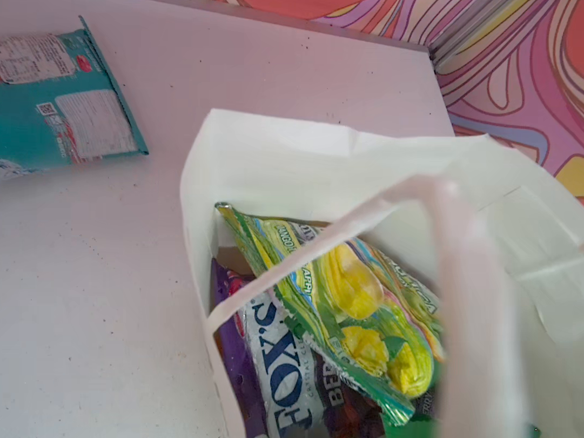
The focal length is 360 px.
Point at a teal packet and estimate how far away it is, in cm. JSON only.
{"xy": [34, 89], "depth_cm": 31.6}
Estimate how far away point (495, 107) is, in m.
0.672
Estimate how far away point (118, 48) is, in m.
0.398
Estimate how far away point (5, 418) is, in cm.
27.8
